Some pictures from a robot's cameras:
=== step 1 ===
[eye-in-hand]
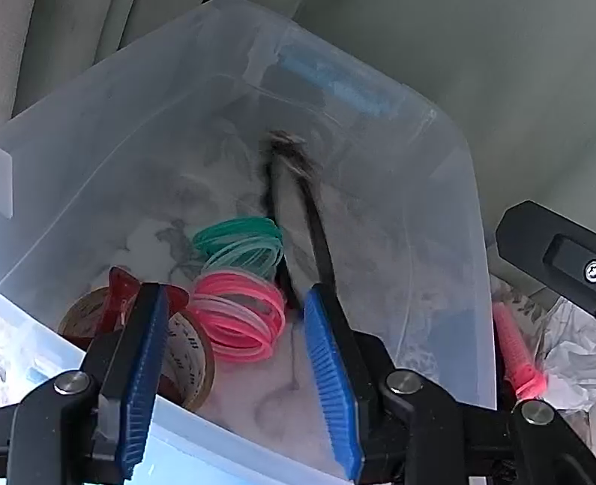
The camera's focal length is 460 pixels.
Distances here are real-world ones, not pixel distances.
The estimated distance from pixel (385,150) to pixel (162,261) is 0.20 meters.
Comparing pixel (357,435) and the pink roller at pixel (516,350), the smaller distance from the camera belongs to pixel (357,435).
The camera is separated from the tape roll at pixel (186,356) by 0.25 meters.
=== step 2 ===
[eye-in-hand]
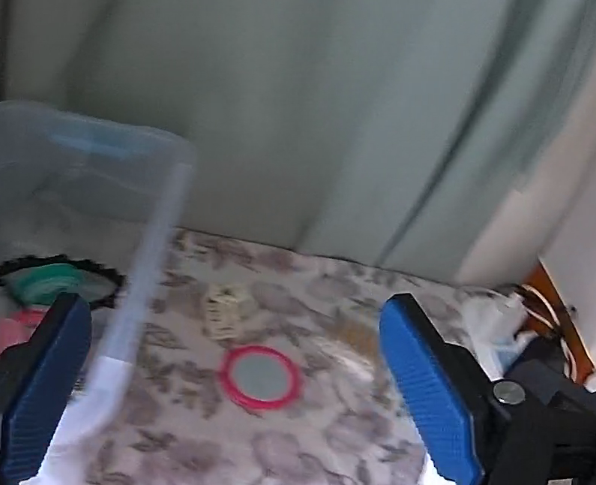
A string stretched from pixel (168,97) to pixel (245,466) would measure 0.33 meters.
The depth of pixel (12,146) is 0.35 meters.
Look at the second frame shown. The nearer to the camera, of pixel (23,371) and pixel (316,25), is pixel (23,371).
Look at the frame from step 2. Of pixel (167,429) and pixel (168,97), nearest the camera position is pixel (167,429).
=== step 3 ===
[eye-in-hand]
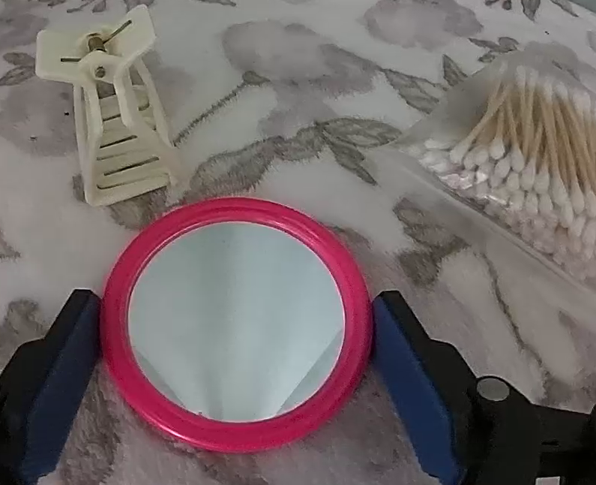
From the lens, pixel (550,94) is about 0.15 meters away.
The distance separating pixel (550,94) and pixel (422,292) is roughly 0.09 meters.
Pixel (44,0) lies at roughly 0.18 meters from the camera.
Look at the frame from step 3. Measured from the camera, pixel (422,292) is 0.13 meters away.
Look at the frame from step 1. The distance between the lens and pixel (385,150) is 0.37 meters.
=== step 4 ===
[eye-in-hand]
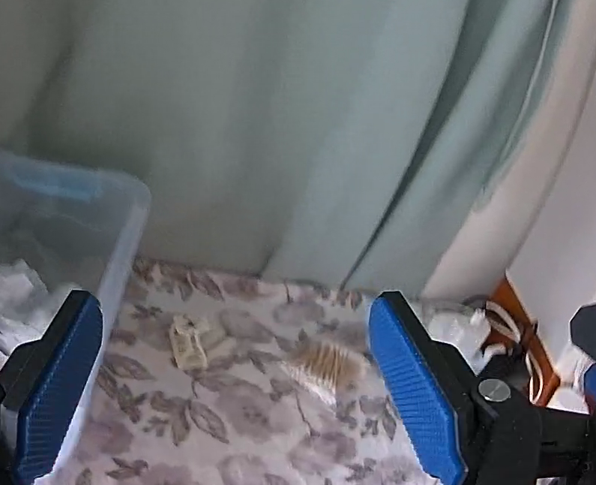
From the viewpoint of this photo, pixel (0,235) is 0.43 meters away.
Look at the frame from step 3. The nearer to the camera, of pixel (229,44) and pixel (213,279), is pixel (213,279).
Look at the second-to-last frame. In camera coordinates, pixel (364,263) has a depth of 0.13 meters.
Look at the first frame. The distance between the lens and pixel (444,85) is 0.37 meters.
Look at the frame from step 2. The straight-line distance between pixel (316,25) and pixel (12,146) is 0.30 meters.
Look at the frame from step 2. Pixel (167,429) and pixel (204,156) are 0.26 meters apart.
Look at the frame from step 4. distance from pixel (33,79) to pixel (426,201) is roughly 0.44 meters
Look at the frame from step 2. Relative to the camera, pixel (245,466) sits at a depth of 0.33 meters.
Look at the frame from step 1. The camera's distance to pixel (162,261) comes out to 0.31 meters.
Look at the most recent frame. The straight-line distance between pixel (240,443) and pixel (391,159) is 0.31 meters.
